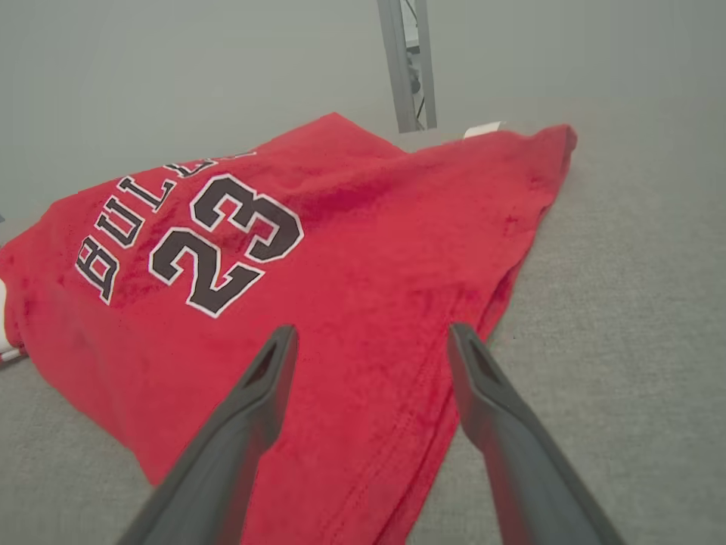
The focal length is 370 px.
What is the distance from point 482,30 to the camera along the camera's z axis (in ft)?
1.934

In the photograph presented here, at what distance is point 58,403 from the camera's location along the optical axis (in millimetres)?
190

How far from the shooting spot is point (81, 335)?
0.211 meters

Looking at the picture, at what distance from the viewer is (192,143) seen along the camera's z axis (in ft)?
2.396

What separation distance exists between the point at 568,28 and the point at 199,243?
629 mm

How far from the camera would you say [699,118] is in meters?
0.296

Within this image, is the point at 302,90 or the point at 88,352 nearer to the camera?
the point at 88,352

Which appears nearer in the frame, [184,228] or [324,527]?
[324,527]

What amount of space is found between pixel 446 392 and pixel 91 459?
0.162 meters

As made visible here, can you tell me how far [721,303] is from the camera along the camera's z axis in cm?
15.1

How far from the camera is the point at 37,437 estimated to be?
0.177 metres

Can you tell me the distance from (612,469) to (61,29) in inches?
35.66

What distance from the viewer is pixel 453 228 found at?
0.717ft

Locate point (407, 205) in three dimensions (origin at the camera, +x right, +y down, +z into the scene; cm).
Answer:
(2.9, -4.3, 24.5)

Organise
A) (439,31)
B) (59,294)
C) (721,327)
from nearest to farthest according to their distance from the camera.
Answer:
(721,327) < (59,294) < (439,31)

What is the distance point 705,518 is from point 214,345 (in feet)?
0.670

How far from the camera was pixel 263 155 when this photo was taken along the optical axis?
264 millimetres

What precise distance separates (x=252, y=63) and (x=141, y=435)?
64.7 centimetres

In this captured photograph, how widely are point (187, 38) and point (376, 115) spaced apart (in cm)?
32.9

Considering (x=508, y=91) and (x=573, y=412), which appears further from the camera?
(x=508, y=91)

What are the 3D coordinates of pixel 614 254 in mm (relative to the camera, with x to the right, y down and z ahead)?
(126, -9, 184)

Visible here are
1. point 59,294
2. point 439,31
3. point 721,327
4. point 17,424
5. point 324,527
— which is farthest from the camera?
point 439,31

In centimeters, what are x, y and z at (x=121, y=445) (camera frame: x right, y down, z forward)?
(-11.0, 7.8, 16.2)
